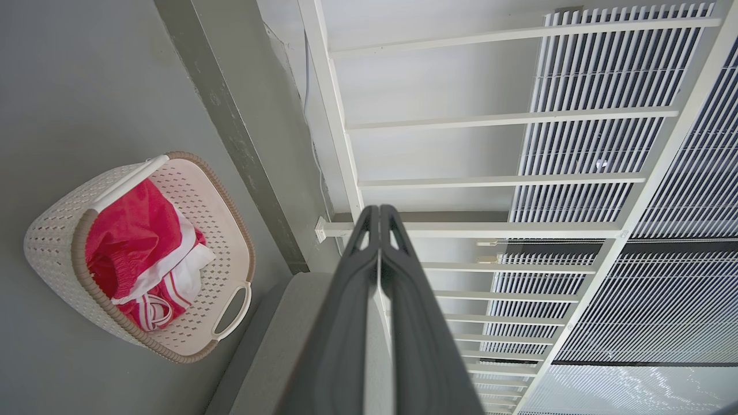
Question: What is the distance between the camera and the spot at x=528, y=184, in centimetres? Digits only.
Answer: 78.6

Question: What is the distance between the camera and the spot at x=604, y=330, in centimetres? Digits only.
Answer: 125.0

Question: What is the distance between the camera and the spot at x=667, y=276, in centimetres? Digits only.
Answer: 100.4

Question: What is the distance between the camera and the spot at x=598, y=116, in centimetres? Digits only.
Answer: 63.2

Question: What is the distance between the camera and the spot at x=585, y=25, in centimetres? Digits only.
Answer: 57.2

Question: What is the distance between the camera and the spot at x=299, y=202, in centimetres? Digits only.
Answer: 89.4

